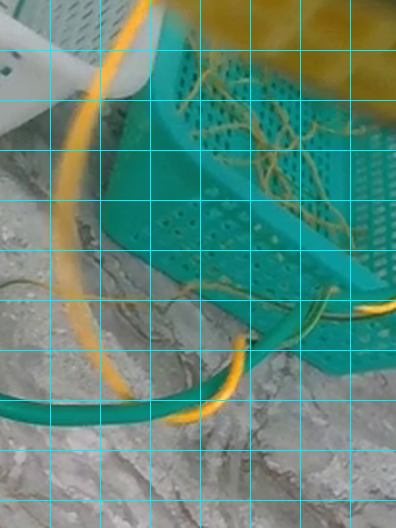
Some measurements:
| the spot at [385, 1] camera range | 8.9 cm |
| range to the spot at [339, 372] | 48.6 cm |
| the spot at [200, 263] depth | 41.3 cm |
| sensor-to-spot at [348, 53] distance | 10.6 cm |
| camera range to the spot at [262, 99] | 60.0 cm |
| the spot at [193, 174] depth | 34.7 cm |
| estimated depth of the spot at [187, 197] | 36.4 cm |
